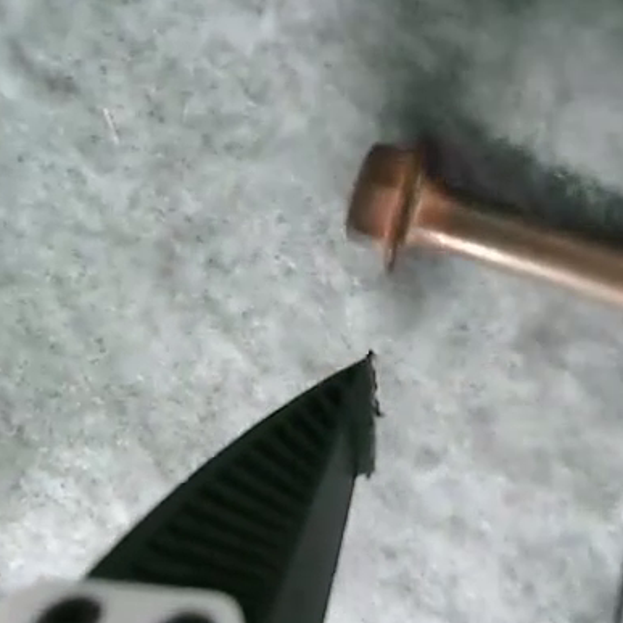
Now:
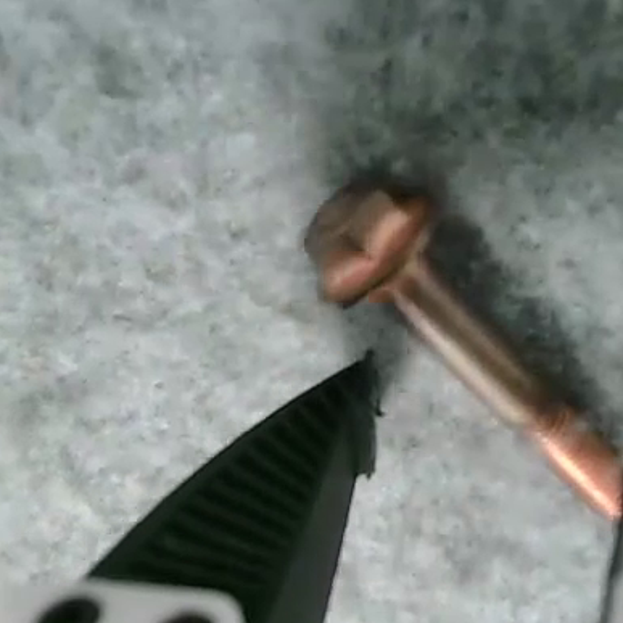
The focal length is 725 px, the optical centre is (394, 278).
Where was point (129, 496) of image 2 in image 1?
[265, 339]
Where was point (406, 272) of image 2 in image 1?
moved
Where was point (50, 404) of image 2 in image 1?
[183, 250]
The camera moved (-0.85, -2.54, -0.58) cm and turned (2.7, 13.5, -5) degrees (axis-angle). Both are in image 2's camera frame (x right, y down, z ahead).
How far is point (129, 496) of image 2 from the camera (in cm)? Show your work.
Same point in image 1: (265, 339)
Lens distortion: small
With the camera's turn undone = (265, 339) rotated by (-2.7, -13.5, 5) degrees = (69, 359)
Parallax in y = 359 - 496 = -137 px
Pixels from centre = 359 - 278 = 81 px
Depth = (focal length * move down - pixels from centre * move ahead) / parallax = (725 * (-2.54) - 81 * (-0.58)) / (-137) = (-1841.5 - (-46.98)) / (-137) = -1794.52 / (-137) = 13.1 cm
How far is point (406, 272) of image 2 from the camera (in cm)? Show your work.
Same point in image 1: it moved, so can't triangulate
Estimated depth ≈ 10.4 cm
